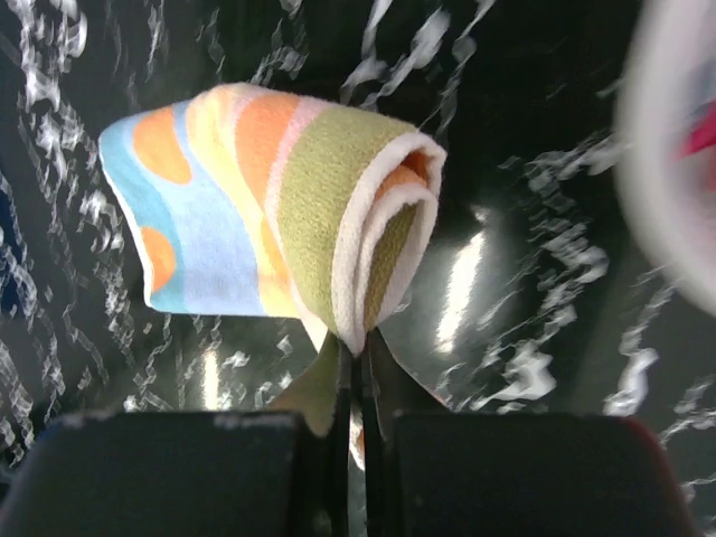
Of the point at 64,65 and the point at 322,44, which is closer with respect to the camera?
the point at 322,44

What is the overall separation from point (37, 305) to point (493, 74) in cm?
41.4

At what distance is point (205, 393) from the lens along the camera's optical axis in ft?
1.19

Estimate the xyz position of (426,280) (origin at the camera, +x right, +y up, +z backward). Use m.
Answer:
(0.038, -0.004, -0.260)

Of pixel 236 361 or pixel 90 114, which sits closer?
pixel 90 114

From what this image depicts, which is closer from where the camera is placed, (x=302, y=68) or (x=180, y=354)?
(x=302, y=68)

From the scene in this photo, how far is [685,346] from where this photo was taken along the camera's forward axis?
229 millimetres

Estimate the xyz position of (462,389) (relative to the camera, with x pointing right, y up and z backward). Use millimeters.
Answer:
(65, -75, -283)

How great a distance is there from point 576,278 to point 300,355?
0.613 ft

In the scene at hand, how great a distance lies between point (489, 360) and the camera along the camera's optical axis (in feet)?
0.88

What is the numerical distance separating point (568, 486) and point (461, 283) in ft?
0.75

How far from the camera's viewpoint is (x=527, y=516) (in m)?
0.03

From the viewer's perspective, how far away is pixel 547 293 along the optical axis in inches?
9.47

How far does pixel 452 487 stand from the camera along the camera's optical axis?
0.04m

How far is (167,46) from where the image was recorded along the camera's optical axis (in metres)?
0.25

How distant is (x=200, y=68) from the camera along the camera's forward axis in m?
0.25
